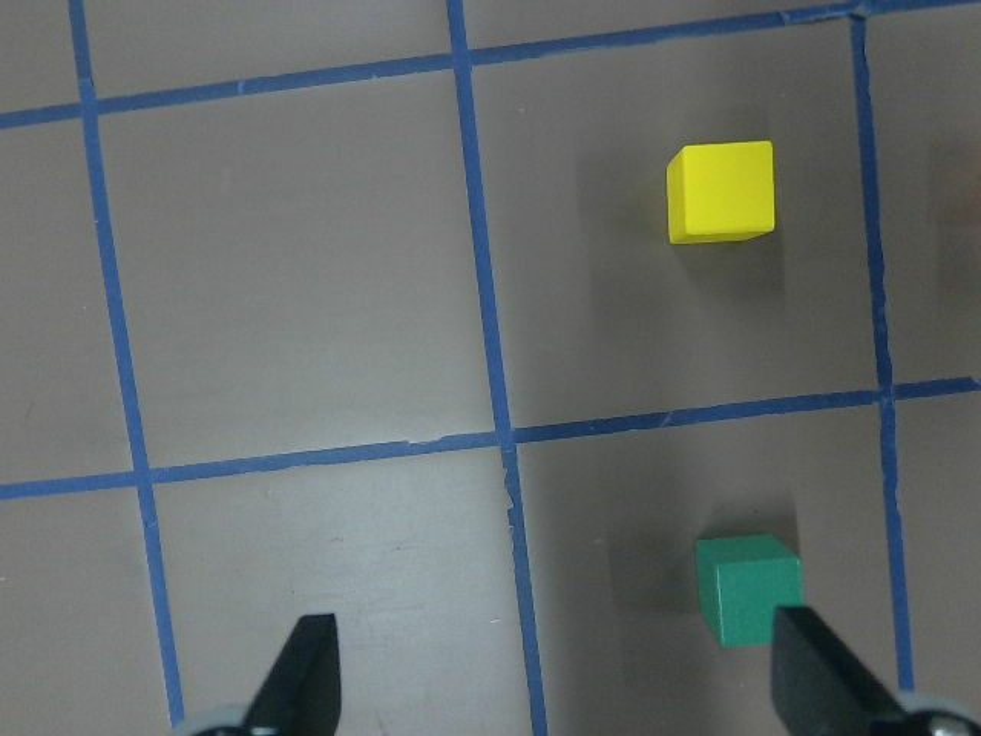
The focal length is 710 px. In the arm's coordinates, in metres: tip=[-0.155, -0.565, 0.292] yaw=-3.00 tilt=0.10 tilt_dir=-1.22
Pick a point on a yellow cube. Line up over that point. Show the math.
Yellow cube: pixel (721, 183)
Where the gripper would land: (527, 452)
Gap right in the picture ≈ 0.109 m
Gap up in the picture ≈ 0.154 m
Picture right, in the arm's axes = (cos(yaw), sin(yaw)) = (cos(-3.00), sin(-3.00)) = (-0.990, -0.141)
Picture up, in the arm's axes = (-sin(yaw), cos(yaw)) = (0.141, -0.990)
Move = gap right × picture right + gap up × picture up = 0.109 × (-0.990, -0.141) + 0.154 × (0.141, -0.990) = (-0.086, -0.168) m
Goal = tip + move = (-0.155, -0.565) + (-0.086, -0.168) = (-0.241, -0.733) m
Distance to move = √((-0.086)² + (-0.168)²) = 0.189 m
Lined up before moving (within 0.02 m)? 0.189 ≥ 0.02, so no
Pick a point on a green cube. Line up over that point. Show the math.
Green cube: pixel (747, 574)
Where the gripper would land: (527, 452)
Gap right in the picture ≈ 0.124 m
Gap up in the picture ≈ -0.067 m
Picture right, in the arm's axes = (cos(yaw), sin(yaw)) = (cos(-3.00), sin(-3.00)) = (-0.990, -0.141)
Picture up, in the arm's axes = (-sin(yaw), cos(yaw)) = (0.141, -0.990)
Move = gap right × picture right + gap up × picture up = 0.124 × (-0.990, -0.141) + (-0.067) × (0.141, -0.990) = (-0.132, 0.049) m
Goal = tip + move = (-0.155, -0.565) + (-0.132, 0.049) = (-0.287, -0.516) m
Distance to move = √((-0.132)² + 0.049²) = 0.141 m
Lined up before moving (within 0.02 m)? 0.141 ≥ 0.02, so no
